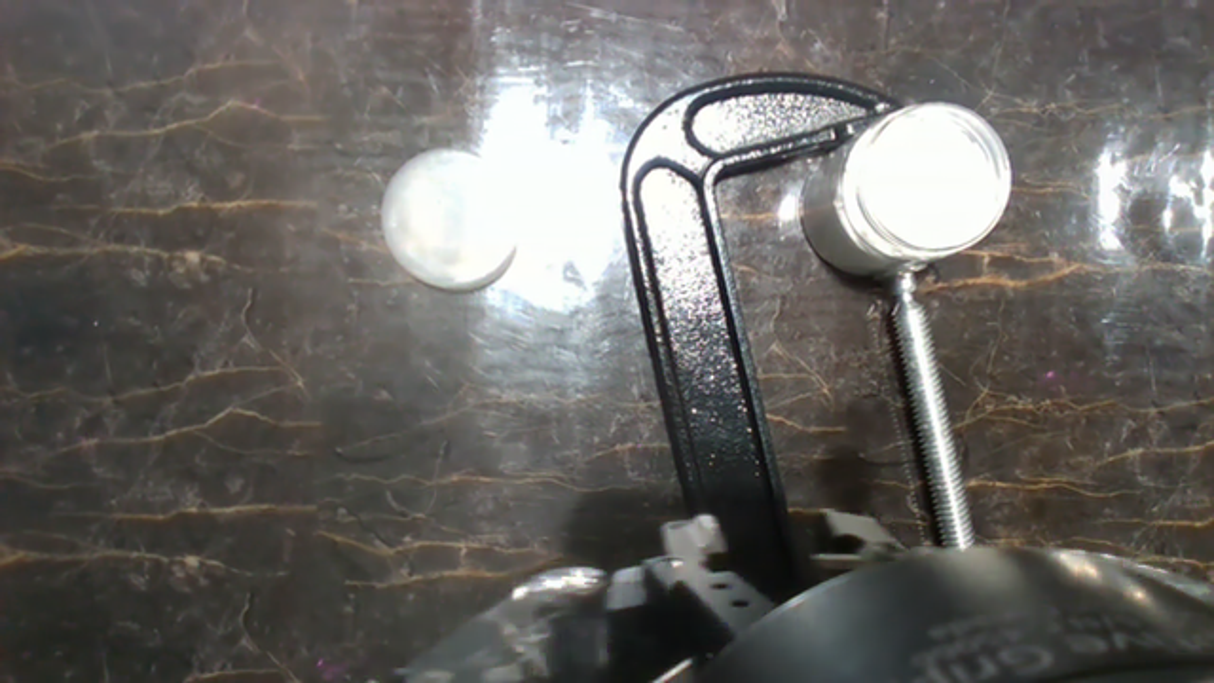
Q1. A box must be placed so both the jar and the lid are to its left in the image. Which one should it sit just beside, the lid or the jar?
A1. the jar

Q2. From which side of the photo should a sideways-moving cover start so that the jar stays visible longer than the lid, left or right?
A2. left

